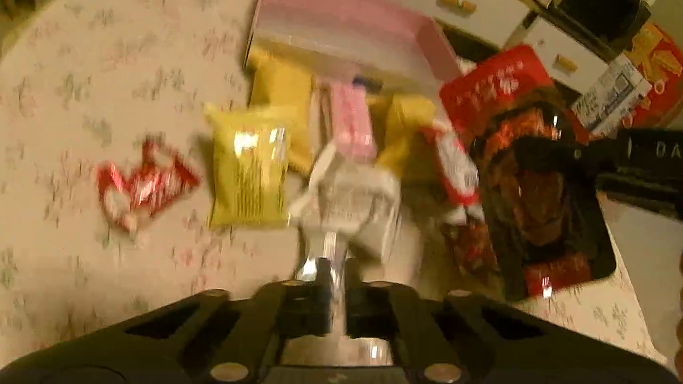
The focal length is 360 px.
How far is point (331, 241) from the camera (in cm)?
25.1
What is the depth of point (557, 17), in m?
0.882
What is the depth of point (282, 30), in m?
0.411
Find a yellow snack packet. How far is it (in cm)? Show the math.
Position in the image: (251, 139)
Endpoints: (248, 110), (248, 223)
Size in pixels = 223 - 110 = 113 px
Physical size ≈ 7.7 cm
Depth = focal length × physical size / size in pixels = 360 × 7.7 / 113 = 24.5 cm
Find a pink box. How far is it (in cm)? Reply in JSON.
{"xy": [343, 32], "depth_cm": 46.0}
